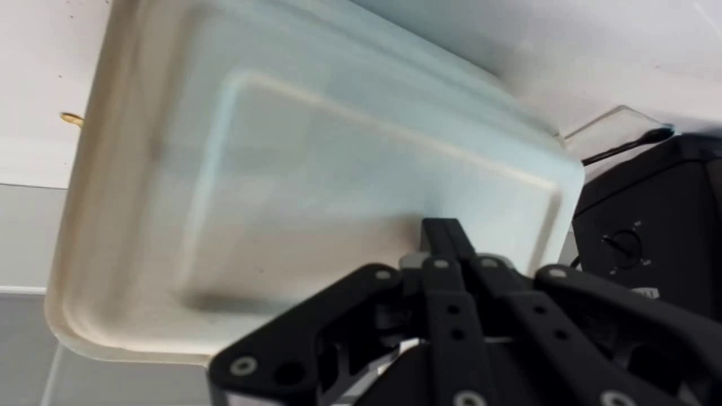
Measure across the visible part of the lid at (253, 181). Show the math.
Real span: about 20.8 cm
Edges: (71, 181), (582, 181)
Apparent span = 582 - 71 = 511 px
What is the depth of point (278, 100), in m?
0.137
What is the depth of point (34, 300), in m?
0.385
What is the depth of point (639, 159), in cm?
35.3
